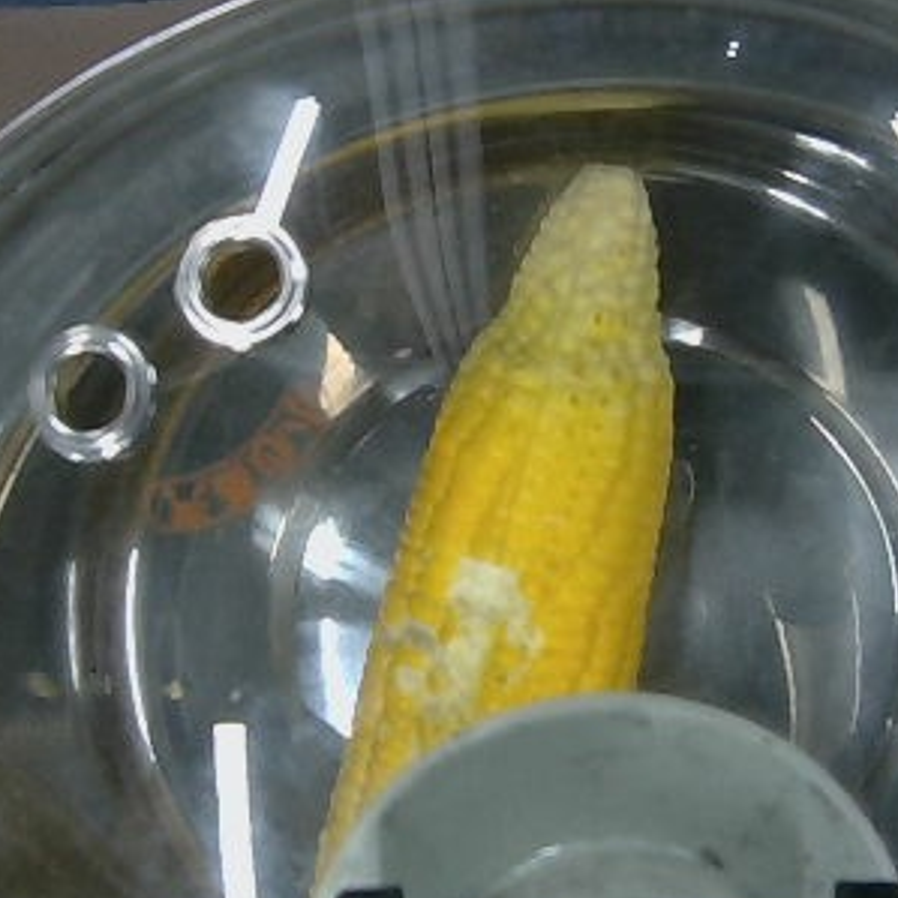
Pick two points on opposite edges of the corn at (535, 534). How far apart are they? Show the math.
True span ~ 4.3 cm
Edge pixels: (413, 501), (653, 567)
Span in pixels = sqrt((653 - 413)**2 + (567 - 501)**2) = 249 px
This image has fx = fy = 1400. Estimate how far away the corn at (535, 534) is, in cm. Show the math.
Depth = focal length * true span / span in pixels = 1400 * 4.3 / 249 = 24.2 cm
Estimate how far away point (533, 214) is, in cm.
22.8
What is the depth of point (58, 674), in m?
0.244
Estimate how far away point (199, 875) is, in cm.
26.4
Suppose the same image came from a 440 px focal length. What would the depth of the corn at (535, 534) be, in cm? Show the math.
Depth = focal length * true span / span in pixels = 440 * 4.3 / 249 = 7.6 cm
